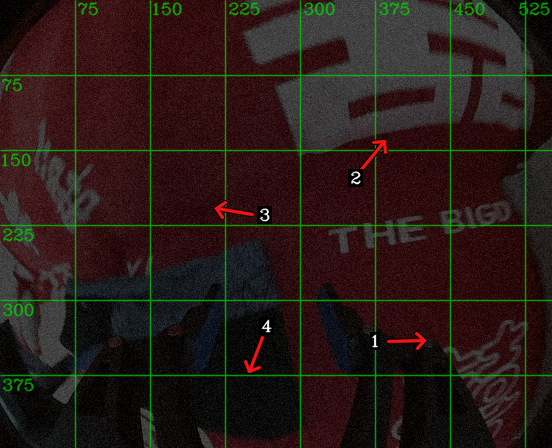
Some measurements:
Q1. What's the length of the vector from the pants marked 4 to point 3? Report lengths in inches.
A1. 7.7in.

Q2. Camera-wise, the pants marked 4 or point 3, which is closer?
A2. The pants marked 4.

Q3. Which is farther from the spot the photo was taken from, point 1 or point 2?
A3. Point 2.

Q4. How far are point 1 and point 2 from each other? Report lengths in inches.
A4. 7.4in.

